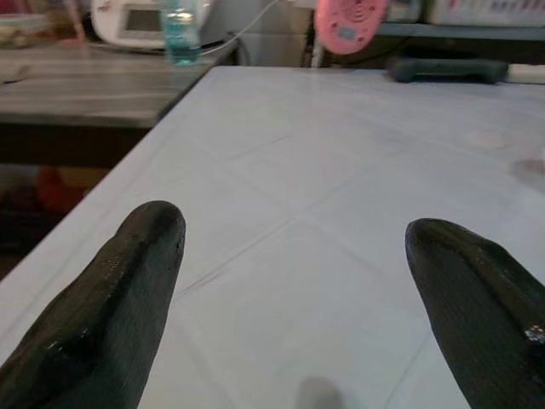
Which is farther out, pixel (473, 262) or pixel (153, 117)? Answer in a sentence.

Pixel (153, 117), it's more distant.

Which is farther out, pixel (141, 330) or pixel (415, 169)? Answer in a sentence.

Pixel (415, 169), it's more distant.

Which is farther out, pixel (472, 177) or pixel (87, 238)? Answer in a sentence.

Pixel (472, 177), it's more distant.

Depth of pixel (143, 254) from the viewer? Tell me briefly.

About 7cm.

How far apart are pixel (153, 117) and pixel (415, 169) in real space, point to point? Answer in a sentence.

I'd say 31cm.

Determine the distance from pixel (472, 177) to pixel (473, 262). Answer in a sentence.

I'd say 27cm.

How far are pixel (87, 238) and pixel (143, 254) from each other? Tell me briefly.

roughly 17cm

